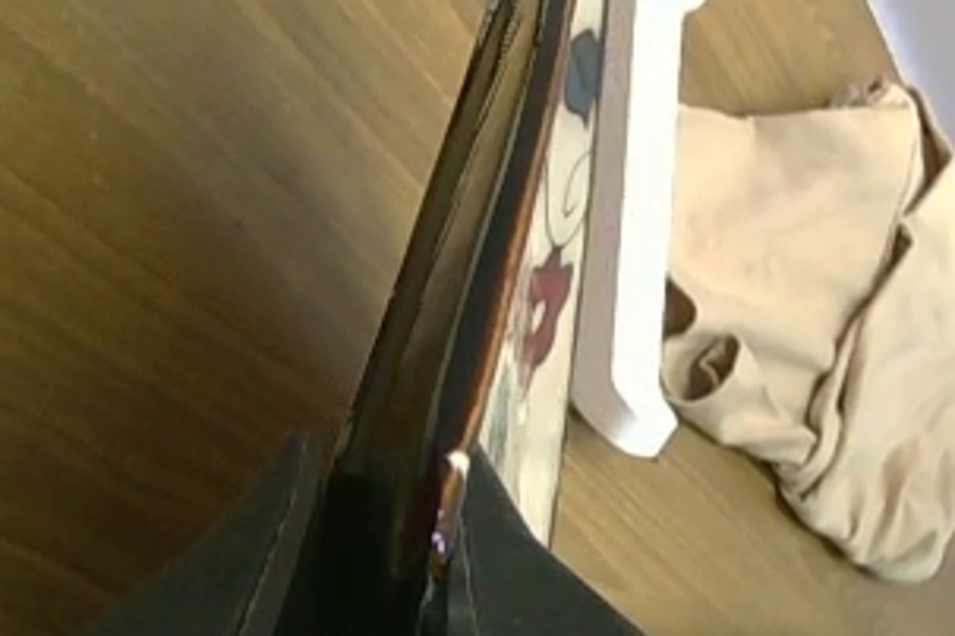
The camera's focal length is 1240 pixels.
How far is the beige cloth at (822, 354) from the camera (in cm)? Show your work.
Physical span: about 19.5 cm
Edges: (811, 527), (839, 100)
Span in pixels = sqrt((839 - 811)^2 + (527 - 100)^2) = 428 px
Depth = focal length * physical span / span in pixels = 1240 * 19.5 / 428 = 56.5 cm
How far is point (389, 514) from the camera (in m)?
0.12
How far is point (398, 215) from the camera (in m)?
0.36
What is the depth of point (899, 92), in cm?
56.5
